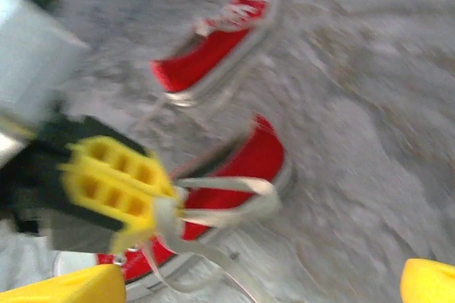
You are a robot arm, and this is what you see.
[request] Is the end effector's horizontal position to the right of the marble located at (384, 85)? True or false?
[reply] False
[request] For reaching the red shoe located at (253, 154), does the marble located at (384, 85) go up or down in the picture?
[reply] Down
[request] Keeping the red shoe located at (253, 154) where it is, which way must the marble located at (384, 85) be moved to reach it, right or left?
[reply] Left
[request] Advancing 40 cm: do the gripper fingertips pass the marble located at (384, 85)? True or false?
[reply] True
